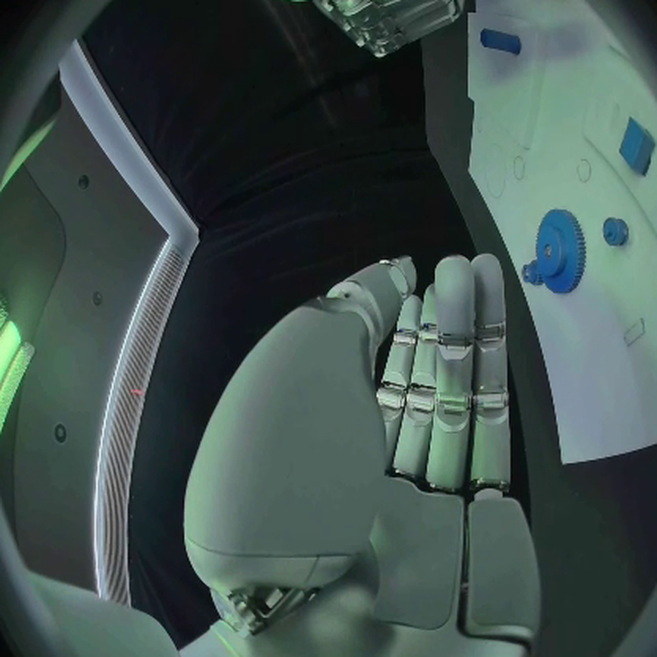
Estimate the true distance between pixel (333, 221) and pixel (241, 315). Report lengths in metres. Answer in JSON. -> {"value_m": 0.54}
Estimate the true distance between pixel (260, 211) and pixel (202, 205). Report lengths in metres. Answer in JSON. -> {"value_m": 0.77}
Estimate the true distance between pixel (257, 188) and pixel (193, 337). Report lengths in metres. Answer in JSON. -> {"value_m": 0.91}
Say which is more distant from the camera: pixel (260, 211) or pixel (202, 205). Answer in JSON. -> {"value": "pixel (202, 205)"}
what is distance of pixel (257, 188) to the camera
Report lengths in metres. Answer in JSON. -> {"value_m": 1.36}
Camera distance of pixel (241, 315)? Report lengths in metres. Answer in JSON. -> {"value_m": 0.96}
